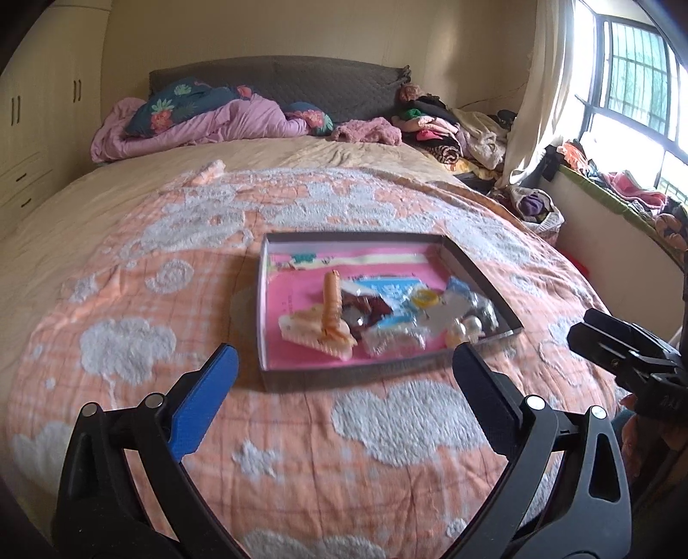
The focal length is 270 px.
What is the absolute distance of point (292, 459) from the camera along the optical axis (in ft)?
0.568

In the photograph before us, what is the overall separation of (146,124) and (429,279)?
1.493 m

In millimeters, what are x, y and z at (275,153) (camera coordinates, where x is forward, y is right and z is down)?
(993, -280, -500)

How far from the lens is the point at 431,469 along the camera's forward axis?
173 mm

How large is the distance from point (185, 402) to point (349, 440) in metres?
0.173

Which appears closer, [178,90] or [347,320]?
[347,320]

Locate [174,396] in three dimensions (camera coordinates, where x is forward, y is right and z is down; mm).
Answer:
(65, -54, 39)

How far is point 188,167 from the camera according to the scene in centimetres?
79.1

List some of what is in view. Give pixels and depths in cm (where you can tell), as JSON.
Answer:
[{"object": "grey padded headboard", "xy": [279, 81], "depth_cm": 155.6}, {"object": "pale curtain", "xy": [542, 85]}, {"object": "rumpled purple duvet", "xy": [214, 125], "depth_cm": 115.2}, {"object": "large bed", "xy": [172, 301], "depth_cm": 28.5}, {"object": "barred window", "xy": [637, 64]}]

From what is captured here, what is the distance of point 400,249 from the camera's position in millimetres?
424

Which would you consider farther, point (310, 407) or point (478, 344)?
point (478, 344)

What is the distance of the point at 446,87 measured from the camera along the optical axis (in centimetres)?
184.0

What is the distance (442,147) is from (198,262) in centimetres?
163.0

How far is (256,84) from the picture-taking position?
1.527m

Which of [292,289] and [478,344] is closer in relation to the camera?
[478,344]

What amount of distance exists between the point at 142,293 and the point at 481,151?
1889mm

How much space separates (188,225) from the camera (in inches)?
17.14

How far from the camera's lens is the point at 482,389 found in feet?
0.260
